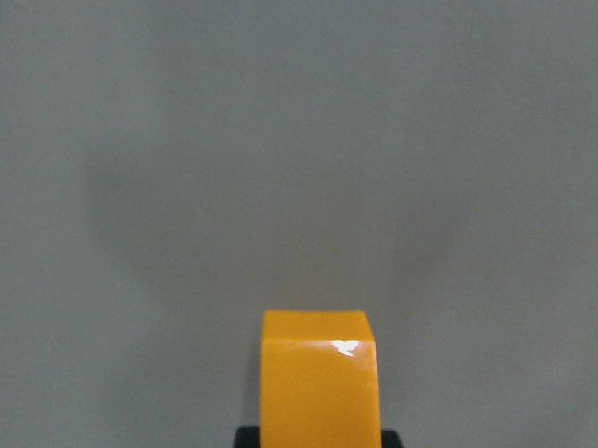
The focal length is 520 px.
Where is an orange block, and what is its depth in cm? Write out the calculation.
Location: (319, 380)
Edges: (261, 379), (376, 379)
Size in pixels = 376 - 261 = 115 px
Real size ≈ 2.9 cm
Distance = focal length × real size / size in pixels = 520 × 2.9 / 115 = 13.1 cm
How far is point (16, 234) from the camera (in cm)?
19.5
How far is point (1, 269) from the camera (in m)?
0.197
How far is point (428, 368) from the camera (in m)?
0.194
